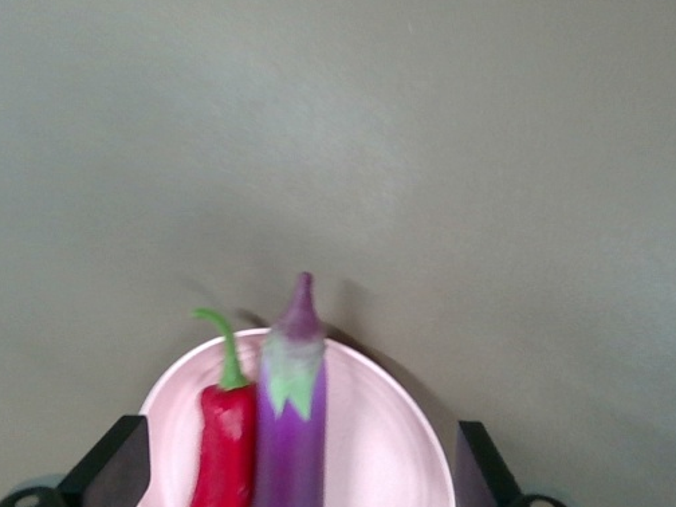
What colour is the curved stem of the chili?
Green
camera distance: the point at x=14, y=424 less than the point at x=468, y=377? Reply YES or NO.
NO
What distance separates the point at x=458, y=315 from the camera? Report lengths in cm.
29.7
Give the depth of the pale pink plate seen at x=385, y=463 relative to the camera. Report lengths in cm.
30.6
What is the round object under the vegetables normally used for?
Serving or holding food
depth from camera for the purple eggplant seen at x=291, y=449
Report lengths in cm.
26.5
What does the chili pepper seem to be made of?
It looks like smooth, shiny plastic, as if it were a toy.
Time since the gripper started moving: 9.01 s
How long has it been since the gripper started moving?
9.01 s
